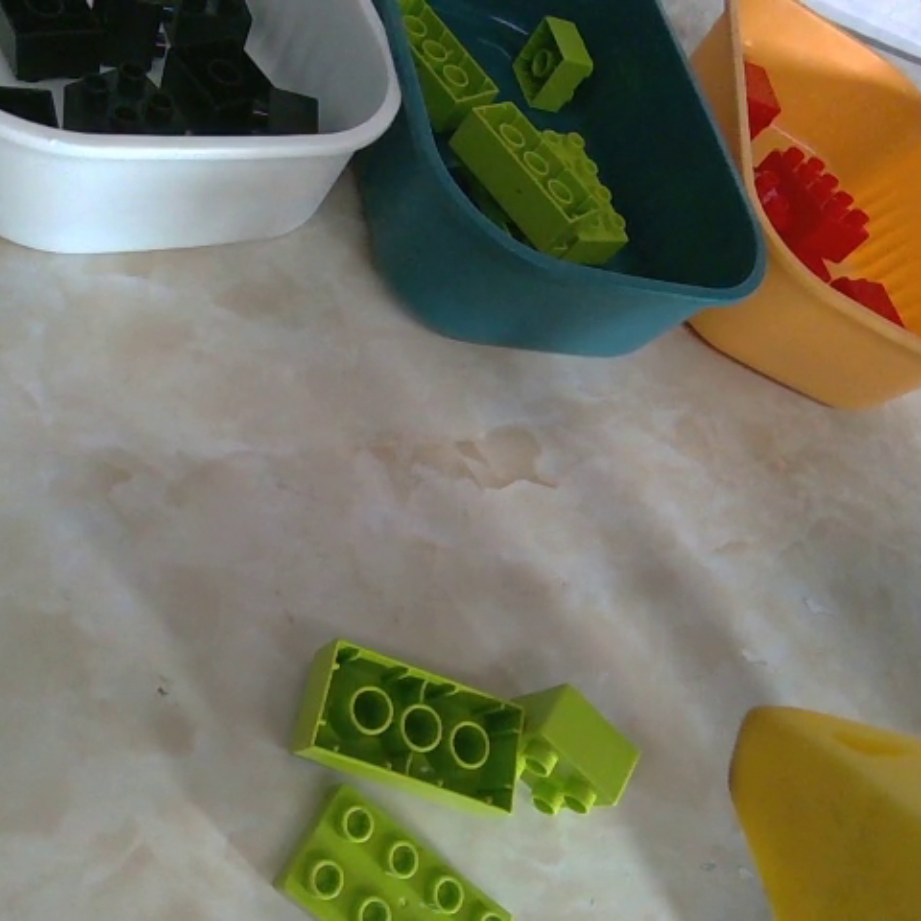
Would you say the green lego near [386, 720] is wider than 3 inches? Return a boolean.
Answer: False
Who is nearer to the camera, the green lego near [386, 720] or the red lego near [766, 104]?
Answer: The green lego
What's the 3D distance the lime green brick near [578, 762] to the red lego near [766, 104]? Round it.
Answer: Roughly 16 inches
